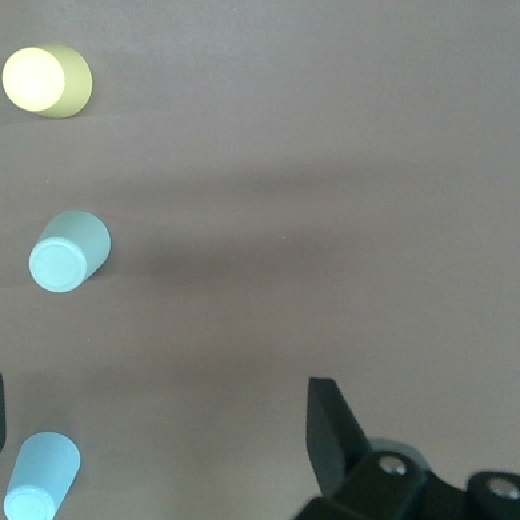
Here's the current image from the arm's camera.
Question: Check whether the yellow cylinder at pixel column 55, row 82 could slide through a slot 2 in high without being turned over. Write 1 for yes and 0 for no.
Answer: 0

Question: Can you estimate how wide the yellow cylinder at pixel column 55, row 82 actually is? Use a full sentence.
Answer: From the image, the width of the yellow cylinder at pixel column 55, row 82 is estimated at 2.4 in.

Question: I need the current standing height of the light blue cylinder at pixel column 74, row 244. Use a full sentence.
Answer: The light blue cylinder at pixel column 74, row 244 stands 3.2 in high.

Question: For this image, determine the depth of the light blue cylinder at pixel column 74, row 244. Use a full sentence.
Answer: Relative to the camera, the light blue cylinder at pixel column 74, row 244 sits at a depth of 19.6 in.

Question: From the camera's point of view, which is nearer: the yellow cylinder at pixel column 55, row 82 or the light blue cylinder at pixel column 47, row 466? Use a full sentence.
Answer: Measured from the camera, the closer of the yellow cylinder at pixel column 55, row 82 and the light blue cylinder at pixel column 47, row 466 is the yellow cylinder.

